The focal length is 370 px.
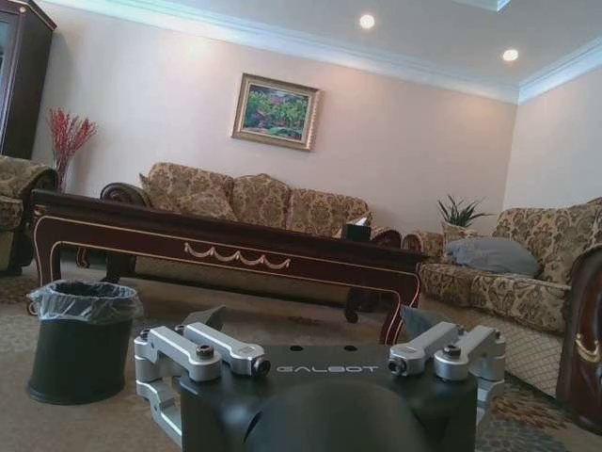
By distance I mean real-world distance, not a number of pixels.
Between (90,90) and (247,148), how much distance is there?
1569 millimetres

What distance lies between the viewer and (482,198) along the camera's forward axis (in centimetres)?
394.4

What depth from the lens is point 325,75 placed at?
12.298ft

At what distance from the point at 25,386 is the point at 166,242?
724 millimetres

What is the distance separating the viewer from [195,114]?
11.799 feet

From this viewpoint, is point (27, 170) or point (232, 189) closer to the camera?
point (27, 170)

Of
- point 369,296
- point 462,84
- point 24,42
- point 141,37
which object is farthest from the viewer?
point 462,84

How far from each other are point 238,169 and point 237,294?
1424 millimetres

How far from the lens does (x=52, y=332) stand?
878mm

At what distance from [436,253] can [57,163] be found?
3250 millimetres

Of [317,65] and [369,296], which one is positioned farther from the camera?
[317,65]

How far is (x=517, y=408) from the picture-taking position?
4.309 ft

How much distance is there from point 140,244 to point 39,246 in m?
0.40

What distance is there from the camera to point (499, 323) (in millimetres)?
1717

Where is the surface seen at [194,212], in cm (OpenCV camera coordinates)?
(-81.5, -12.6, 294.8)

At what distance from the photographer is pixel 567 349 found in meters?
1.33

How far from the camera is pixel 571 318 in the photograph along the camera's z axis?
4.350 ft

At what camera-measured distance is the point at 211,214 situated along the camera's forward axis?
2.96 meters

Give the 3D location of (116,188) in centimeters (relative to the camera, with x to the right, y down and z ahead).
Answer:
(-124.5, -27.2, 253.9)

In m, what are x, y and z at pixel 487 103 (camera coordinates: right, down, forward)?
(2.074, -1.355, 3.967)

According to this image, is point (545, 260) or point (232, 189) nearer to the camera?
point (545, 260)

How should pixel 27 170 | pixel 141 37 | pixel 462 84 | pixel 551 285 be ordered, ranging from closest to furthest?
pixel 551 285
pixel 27 170
pixel 141 37
pixel 462 84

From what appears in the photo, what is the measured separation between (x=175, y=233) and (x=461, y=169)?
3.34m
